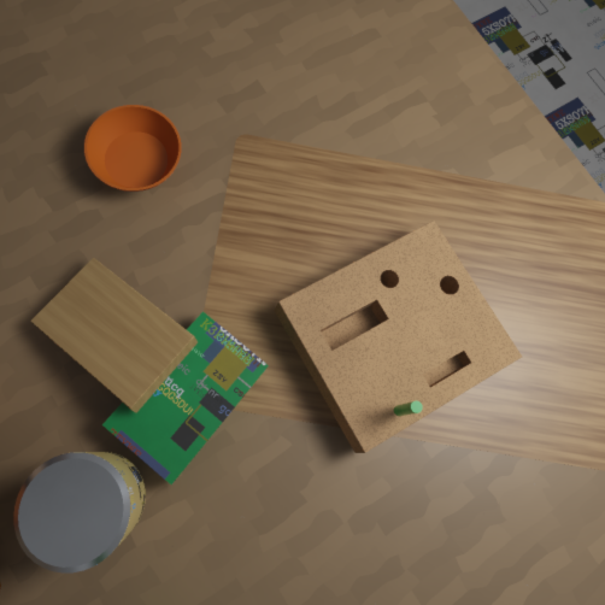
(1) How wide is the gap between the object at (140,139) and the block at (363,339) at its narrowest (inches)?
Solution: around 6 inches
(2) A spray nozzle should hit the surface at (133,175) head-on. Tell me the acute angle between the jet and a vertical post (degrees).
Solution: around 0 deg
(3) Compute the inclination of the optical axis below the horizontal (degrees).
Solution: around 73 deg
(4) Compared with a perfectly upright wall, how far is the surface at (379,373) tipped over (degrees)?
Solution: around 90 deg
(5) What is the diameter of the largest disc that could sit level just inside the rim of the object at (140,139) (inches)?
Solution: around 3 inches
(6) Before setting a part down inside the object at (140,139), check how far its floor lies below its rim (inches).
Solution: around 1 inch
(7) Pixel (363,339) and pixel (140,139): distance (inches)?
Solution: around 11 inches
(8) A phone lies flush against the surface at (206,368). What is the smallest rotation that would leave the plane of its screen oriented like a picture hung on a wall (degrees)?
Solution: around 90 deg
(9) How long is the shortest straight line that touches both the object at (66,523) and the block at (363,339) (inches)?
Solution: around 7 inches
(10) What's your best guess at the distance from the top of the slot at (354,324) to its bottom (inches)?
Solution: around 1 inch
